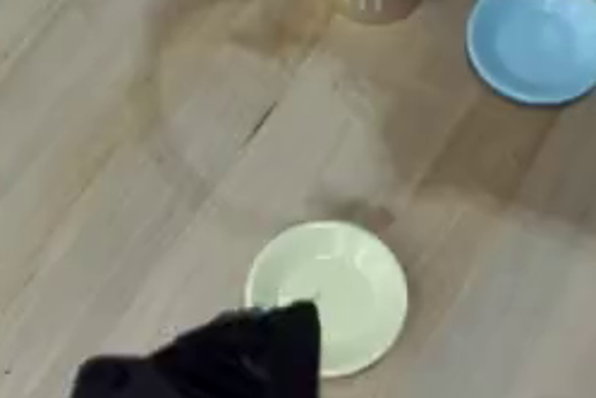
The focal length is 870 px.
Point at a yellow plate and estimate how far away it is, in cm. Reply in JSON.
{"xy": [326, 262], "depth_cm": 43.7}
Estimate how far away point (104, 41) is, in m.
0.49
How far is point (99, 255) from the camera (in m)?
0.45
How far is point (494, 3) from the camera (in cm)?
48.1
